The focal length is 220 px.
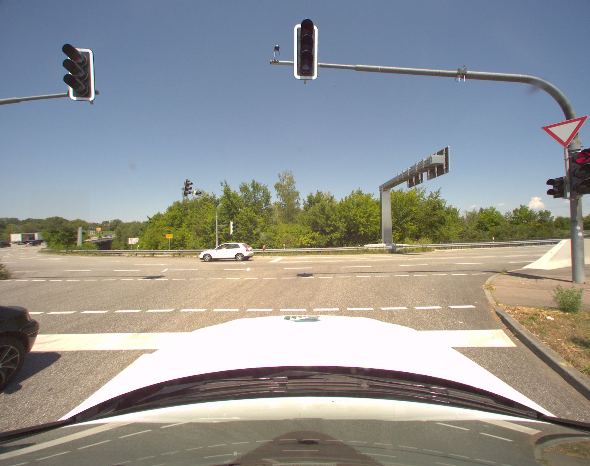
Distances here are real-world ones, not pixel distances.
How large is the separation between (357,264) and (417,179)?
46.0 feet

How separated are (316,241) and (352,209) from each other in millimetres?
5593

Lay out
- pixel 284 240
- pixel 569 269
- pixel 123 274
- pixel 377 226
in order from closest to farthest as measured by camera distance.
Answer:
pixel 569 269 < pixel 123 274 < pixel 284 240 < pixel 377 226

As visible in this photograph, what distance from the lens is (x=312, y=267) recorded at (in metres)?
11.5

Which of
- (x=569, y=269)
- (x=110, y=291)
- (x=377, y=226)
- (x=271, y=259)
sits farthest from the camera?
(x=377, y=226)

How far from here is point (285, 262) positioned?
14696mm

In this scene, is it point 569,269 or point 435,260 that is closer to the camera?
point 569,269

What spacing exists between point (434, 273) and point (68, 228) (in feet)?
195

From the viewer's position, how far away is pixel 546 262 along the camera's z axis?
8548mm

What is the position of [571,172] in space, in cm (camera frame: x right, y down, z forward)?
(720, -155, 584)

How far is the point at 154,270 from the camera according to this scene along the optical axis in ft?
37.6

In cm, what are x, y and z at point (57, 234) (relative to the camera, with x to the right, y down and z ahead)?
(-4563, 58, 4166)

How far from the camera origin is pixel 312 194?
32719 millimetres

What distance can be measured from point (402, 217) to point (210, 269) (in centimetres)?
2736

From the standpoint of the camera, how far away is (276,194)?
37.8 meters

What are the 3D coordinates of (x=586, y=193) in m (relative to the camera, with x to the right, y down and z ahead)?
(7.39, -0.97, 5.68)

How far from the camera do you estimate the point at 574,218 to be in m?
6.02

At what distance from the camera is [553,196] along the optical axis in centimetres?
634

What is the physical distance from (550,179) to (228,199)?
101 ft

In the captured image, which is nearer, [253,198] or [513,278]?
[513,278]

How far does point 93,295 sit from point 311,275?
670 centimetres

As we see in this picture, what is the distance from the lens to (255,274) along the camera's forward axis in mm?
9234

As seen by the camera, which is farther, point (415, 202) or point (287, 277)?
point (415, 202)
